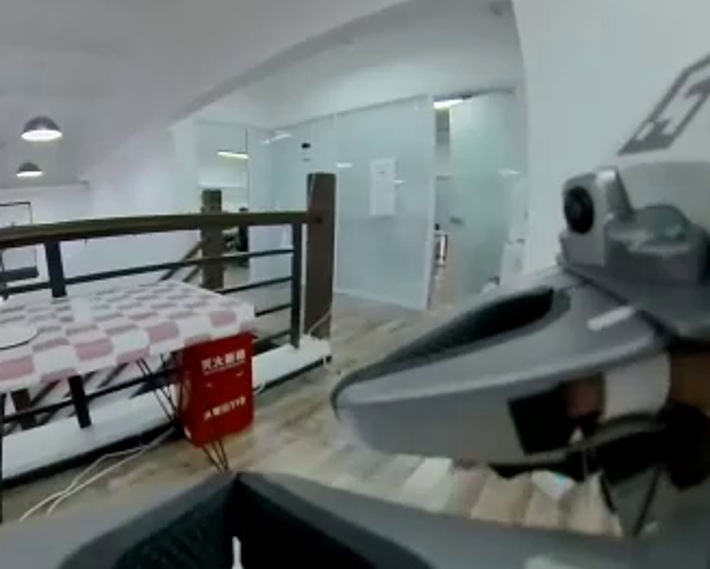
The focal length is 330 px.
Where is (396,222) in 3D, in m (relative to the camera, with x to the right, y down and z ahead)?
(0.490, -0.717, 3.995)

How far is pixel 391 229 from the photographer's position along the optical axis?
4037mm

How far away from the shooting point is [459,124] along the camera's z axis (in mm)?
3478

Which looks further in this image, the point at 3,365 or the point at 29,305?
the point at 29,305

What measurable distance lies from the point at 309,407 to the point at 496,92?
11.308ft

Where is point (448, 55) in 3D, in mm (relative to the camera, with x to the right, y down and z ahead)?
(1014, -2133, 2962)

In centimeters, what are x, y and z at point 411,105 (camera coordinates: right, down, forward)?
(72.0, -197.8, 364.6)

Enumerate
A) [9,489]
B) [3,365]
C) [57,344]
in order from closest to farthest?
[3,365] < [57,344] < [9,489]

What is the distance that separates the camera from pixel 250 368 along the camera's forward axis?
1.370 metres

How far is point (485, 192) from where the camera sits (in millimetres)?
3475

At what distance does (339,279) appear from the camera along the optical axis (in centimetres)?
455.4

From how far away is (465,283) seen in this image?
3734 millimetres

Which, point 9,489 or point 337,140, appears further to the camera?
point 337,140

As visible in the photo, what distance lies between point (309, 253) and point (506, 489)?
5.572 ft

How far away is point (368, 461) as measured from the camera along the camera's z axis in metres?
1.340

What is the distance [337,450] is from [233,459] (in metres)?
0.461

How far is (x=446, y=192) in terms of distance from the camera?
12.076ft

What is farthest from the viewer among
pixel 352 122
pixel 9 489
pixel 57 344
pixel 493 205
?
pixel 352 122

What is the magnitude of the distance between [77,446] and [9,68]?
4.747m

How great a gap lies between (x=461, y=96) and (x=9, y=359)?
4.085m

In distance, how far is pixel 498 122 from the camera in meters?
3.283

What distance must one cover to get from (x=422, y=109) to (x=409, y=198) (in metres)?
0.988

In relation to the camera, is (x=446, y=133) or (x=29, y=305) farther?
(x=446, y=133)
